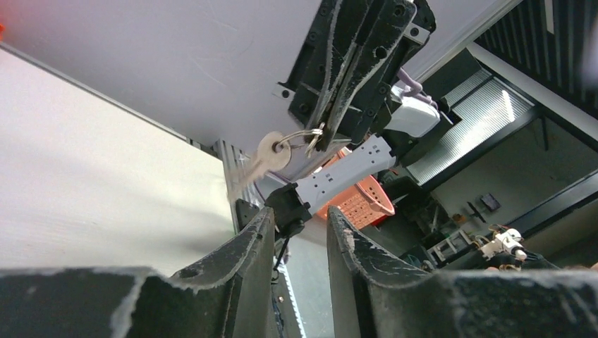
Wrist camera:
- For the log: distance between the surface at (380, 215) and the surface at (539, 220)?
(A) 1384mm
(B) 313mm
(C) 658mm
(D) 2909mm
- (D)
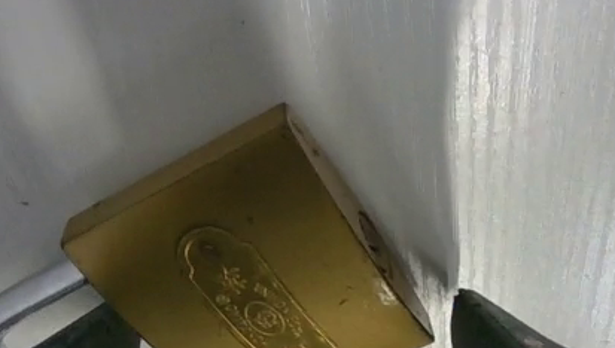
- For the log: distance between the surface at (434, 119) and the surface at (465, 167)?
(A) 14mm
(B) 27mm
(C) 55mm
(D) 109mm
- (A)
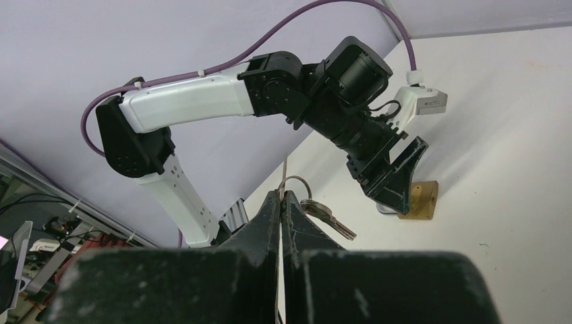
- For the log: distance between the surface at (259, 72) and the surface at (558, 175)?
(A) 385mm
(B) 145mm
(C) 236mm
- (A)
